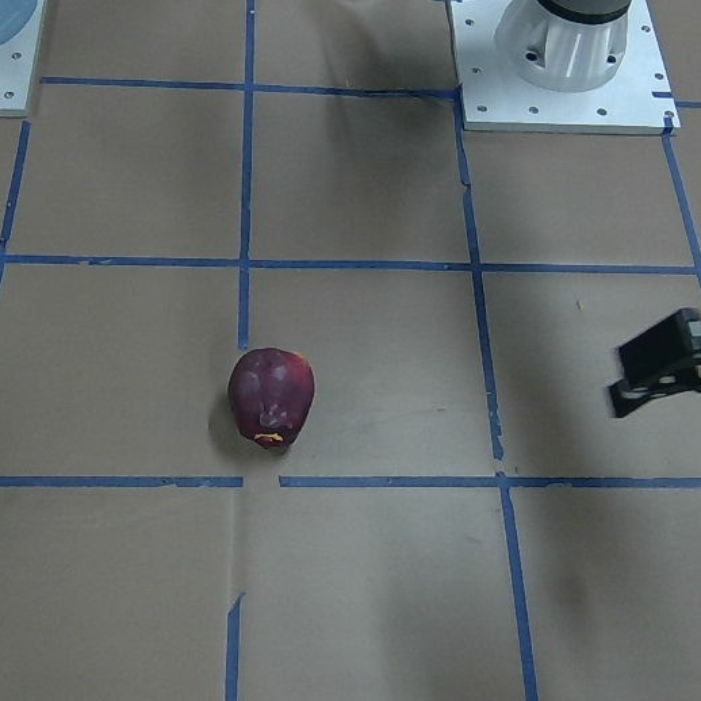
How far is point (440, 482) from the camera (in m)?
0.86
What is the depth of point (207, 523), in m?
0.83
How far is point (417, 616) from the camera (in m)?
0.80
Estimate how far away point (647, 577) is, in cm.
82.7
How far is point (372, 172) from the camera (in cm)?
103.5
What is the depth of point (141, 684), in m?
0.77
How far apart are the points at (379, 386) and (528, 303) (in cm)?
18.3
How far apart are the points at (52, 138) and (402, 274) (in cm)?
41.6
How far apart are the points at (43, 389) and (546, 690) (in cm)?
52.3
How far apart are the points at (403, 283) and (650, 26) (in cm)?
49.5
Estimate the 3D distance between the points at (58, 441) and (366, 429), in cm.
28.3
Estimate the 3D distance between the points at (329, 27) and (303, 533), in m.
0.64
